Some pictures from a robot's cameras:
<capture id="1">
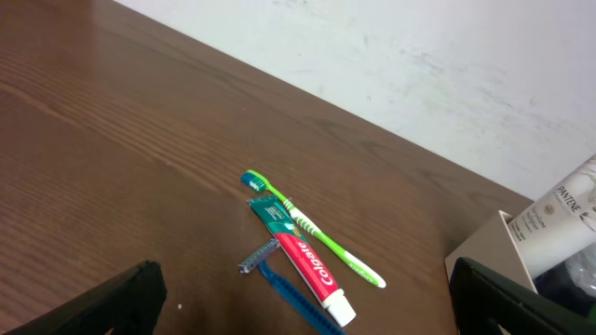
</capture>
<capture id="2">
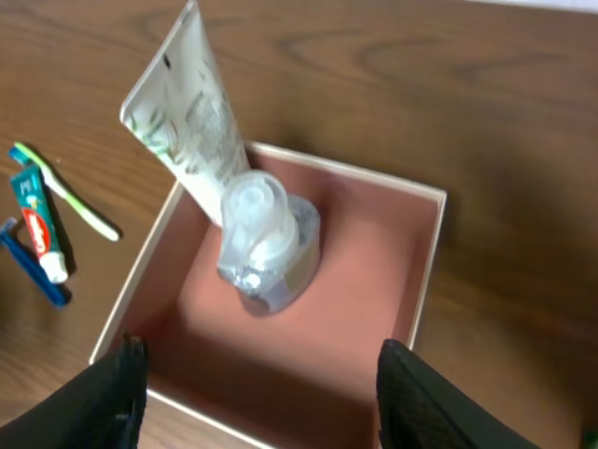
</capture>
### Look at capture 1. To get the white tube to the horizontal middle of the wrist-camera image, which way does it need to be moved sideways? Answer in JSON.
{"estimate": "left"}

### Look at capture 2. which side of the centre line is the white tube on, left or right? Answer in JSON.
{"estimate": "left"}

